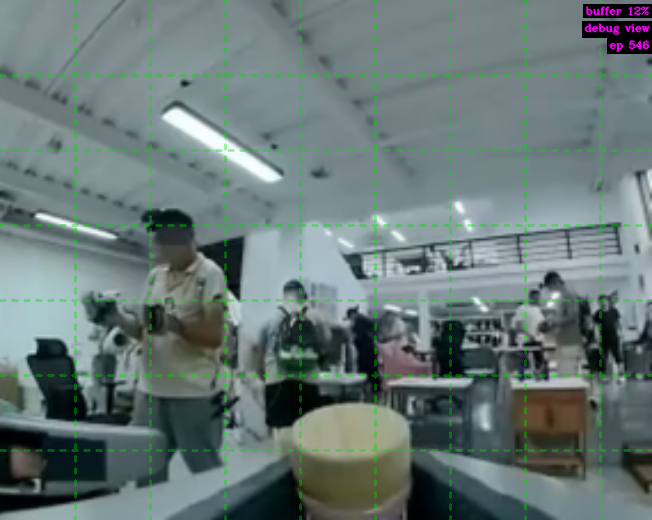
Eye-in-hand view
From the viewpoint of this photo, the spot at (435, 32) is 1.77 metres away.
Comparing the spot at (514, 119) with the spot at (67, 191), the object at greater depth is the spot at (67, 191).
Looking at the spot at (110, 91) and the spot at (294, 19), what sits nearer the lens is the spot at (294, 19).
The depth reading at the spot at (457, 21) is 1.66 metres.
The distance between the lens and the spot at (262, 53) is 2.02 metres.
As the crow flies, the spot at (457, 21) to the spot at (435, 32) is 0.15 metres.
